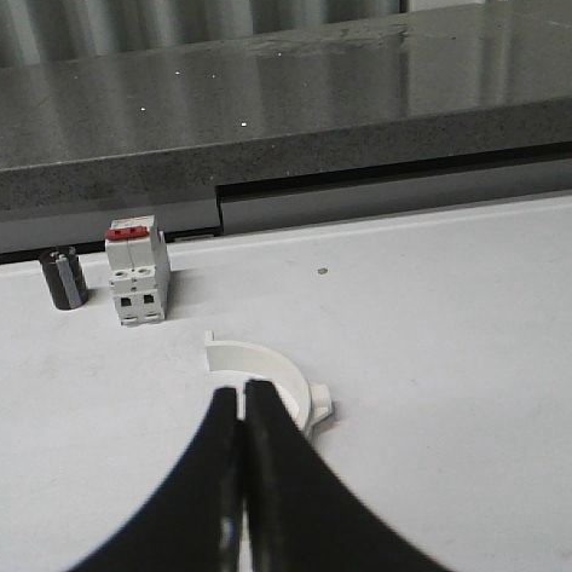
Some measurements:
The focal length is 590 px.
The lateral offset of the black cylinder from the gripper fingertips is 14.7 cm left.
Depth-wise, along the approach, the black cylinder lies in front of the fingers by 34.6 cm.
